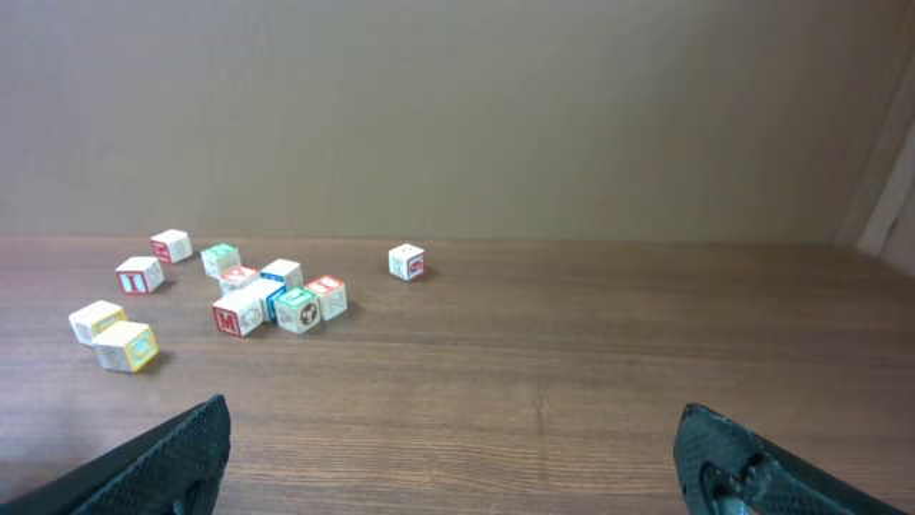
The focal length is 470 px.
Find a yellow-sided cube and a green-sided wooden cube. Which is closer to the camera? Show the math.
Yellow-sided cube: pixel (125, 345), depth: about 37.4 cm
Green-sided wooden cube: pixel (296, 302), depth: about 42.9 cm
Depths: 37.4 < 42.9
Answer: yellow-sided cube
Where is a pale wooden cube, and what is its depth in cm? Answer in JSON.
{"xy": [96, 316], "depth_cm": 40.7}
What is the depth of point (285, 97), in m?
0.566
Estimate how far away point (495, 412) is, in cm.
34.7
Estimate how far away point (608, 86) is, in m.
0.557
